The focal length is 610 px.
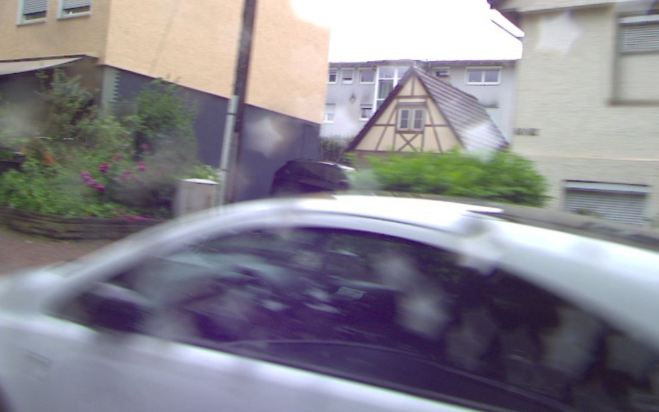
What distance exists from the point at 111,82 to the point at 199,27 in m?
3.37

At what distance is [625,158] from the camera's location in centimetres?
976

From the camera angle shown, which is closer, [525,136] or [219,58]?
[525,136]

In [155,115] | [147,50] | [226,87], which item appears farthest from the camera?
[226,87]

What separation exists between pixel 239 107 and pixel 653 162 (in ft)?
23.4

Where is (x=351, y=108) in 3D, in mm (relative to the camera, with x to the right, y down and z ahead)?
(1430, -6479, 41544)

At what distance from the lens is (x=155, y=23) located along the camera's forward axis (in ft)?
50.7

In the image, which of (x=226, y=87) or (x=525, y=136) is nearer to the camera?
(x=525, y=136)

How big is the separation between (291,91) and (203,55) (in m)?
4.32

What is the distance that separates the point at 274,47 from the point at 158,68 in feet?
16.6

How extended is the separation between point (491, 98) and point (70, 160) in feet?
100

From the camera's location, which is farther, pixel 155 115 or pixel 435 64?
pixel 435 64

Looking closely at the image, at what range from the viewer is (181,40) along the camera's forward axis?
16259 mm

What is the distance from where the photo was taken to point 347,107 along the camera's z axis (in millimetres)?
41657

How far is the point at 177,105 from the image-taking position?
46.7 feet

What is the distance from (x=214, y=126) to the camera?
17748mm

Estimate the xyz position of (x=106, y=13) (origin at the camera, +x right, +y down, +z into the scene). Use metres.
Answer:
(-5.40, -4.49, 14.36)

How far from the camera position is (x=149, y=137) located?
13388 millimetres

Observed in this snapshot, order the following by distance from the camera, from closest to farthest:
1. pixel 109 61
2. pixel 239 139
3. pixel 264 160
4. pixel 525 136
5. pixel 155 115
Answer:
pixel 525 136, pixel 239 139, pixel 155 115, pixel 109 61, pixel 264 160

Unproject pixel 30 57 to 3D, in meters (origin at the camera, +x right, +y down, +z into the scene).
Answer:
(-8.09, -3.86, 16.01)

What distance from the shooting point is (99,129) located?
12219 mm

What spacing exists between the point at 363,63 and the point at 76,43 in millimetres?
27591

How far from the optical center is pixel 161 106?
13808 mm
